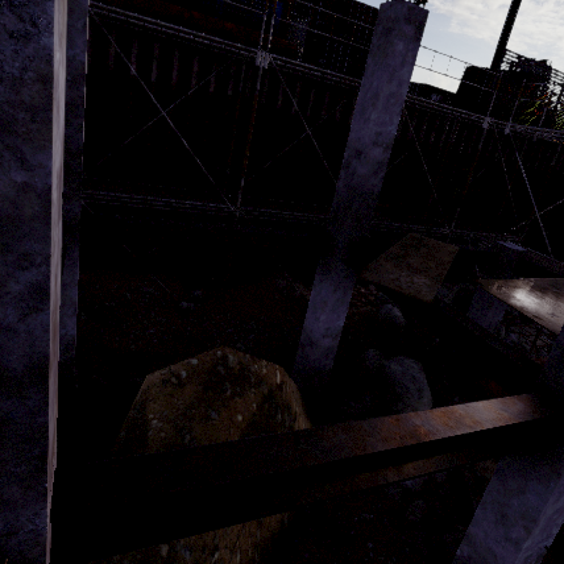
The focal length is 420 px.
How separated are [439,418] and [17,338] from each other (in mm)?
3124

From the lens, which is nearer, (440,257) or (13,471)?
(13,471)

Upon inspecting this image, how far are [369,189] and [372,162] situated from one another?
49cm

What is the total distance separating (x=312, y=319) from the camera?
29.4 feet

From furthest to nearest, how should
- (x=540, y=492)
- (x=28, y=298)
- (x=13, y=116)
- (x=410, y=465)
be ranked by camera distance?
(x=540, y=492)
(x=410, y=465)
(x=28, y=298)
(x=13, y=116)

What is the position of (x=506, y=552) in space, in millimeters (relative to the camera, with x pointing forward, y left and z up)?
(4691, -2544, -3025)

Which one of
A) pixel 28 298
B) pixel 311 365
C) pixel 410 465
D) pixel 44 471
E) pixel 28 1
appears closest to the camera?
pixel 28 1

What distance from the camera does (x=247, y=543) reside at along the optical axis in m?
6.18

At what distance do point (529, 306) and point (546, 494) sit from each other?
9.92 ft

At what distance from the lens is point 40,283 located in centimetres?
156

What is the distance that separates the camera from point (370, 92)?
7.17 m

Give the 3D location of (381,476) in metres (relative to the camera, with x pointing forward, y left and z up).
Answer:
(3.31, -0.80, -1.51)

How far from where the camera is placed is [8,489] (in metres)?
1.88

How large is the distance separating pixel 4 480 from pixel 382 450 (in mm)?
2263

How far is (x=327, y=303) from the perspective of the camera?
337 inches

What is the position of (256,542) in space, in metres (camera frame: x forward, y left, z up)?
(6.34, 0.33, -3.77)

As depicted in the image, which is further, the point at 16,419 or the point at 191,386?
the point at 191,386

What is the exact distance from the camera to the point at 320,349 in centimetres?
904

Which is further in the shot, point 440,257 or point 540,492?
point 440,257

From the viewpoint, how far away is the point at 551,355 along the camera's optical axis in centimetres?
421

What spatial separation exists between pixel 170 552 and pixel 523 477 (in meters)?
4.14

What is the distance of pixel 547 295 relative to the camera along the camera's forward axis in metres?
7.11

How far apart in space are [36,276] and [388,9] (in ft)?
24.3
